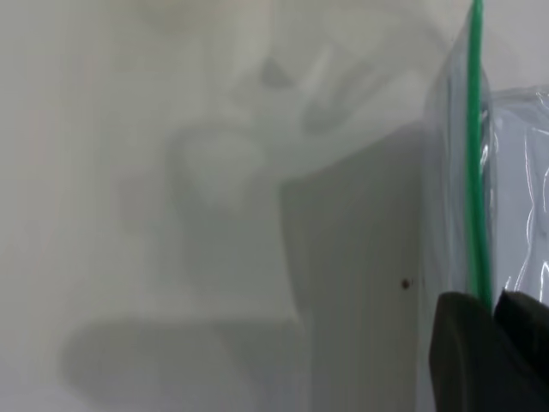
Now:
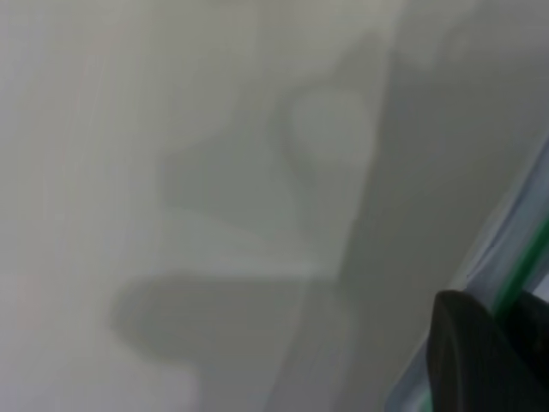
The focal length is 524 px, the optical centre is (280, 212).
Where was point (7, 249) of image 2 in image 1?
out of view
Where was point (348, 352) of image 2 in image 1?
out of view
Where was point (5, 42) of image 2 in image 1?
out of view
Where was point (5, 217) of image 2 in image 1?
out of view
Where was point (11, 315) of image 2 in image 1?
out of view
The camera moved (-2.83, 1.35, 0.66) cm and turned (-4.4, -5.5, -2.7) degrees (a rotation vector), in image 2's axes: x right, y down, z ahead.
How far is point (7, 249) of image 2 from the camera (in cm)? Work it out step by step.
In image 1: out of view, so can't triangulate
Estimated depth ~ 21.2 cm
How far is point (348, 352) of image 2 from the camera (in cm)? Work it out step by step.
In image 1: out of view, so can't triangulate
Estimated depth ~ 22.0 cm
